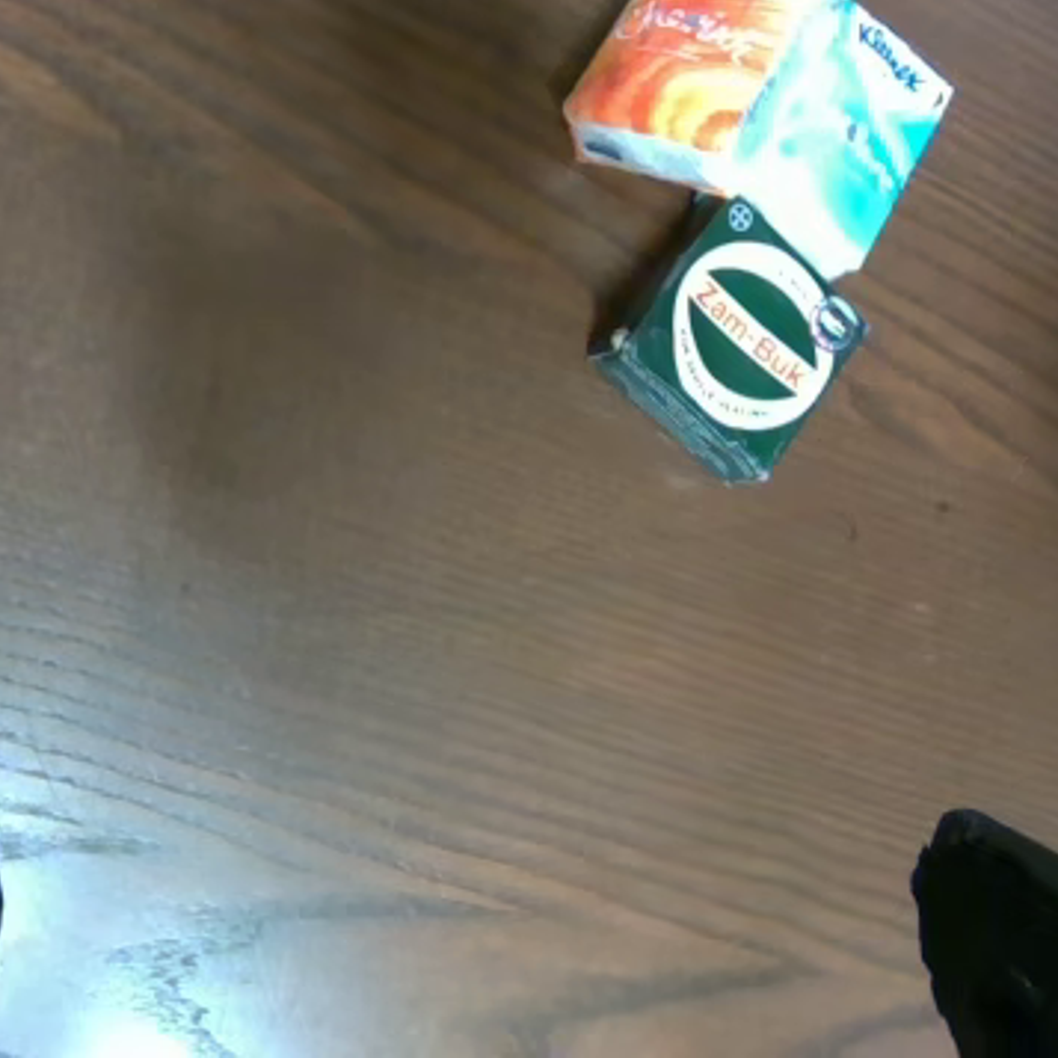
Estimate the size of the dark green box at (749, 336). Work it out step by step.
True span ≈ 6.4 cm
Edges: (667, 428), (807, 271)
Span in the image = sqrt((807 - 667)^2 + (428 - 271)^2) = 210 px
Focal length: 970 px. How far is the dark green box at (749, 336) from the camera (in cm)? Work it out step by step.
Depth = focal length * true span / span in the image = 970 * 6.4 / 210 = 29.6 cm
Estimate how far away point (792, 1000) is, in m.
0.321
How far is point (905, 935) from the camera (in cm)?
33.3
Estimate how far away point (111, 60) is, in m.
0.260
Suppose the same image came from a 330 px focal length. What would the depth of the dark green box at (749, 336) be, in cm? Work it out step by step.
Depth = focal length * true span / span in the image = 330 * 6.4 / 210 = 10.1 cm
